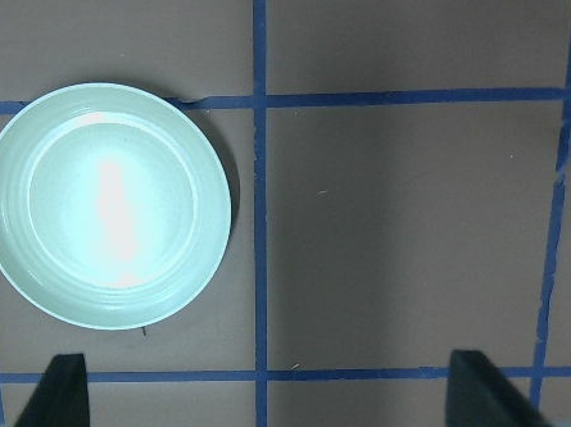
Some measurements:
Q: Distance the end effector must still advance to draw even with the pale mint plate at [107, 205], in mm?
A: 325 millimeters
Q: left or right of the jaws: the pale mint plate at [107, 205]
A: Left
